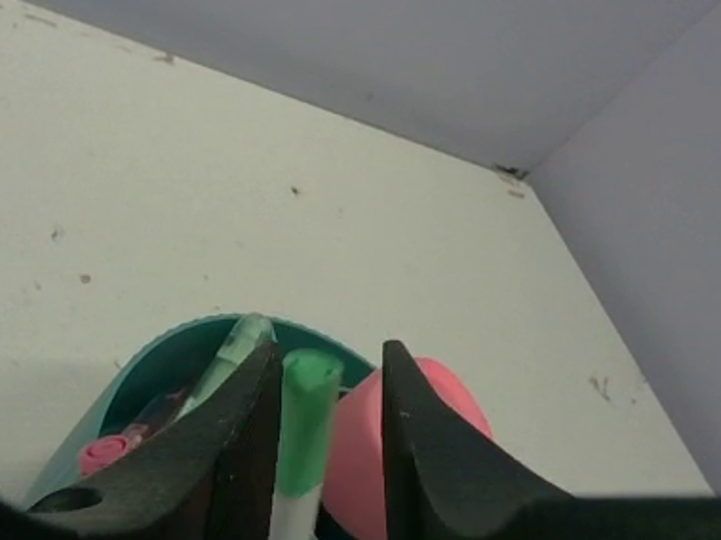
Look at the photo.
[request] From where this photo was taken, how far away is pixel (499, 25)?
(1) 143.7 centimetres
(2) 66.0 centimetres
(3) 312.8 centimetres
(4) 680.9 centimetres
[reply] 2
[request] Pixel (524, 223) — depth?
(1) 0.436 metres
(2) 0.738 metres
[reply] 2
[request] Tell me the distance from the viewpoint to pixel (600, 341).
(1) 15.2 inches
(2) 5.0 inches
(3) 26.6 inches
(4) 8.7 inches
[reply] 3
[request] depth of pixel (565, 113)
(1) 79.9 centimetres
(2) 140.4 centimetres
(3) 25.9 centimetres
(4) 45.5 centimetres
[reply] 1
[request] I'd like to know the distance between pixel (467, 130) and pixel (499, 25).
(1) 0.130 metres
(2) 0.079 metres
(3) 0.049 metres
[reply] 1
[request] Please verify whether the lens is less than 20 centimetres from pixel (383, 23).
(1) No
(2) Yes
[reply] 1
